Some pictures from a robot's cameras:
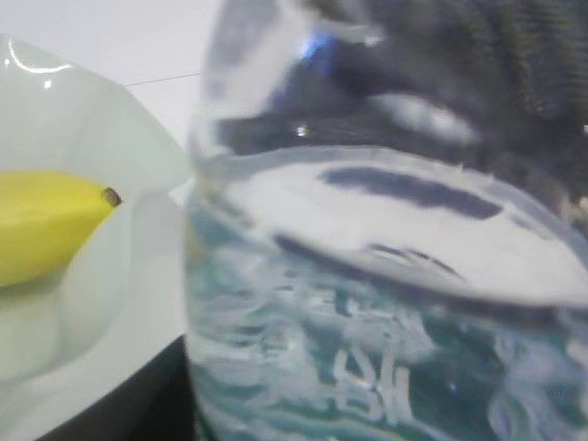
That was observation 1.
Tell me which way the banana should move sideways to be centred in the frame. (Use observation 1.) Right.
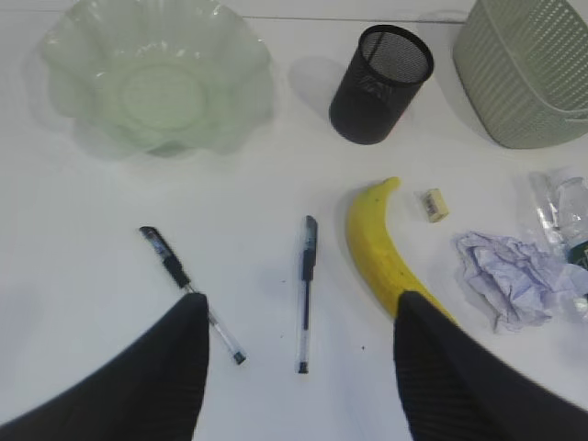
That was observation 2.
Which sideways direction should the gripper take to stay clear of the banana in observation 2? Left.
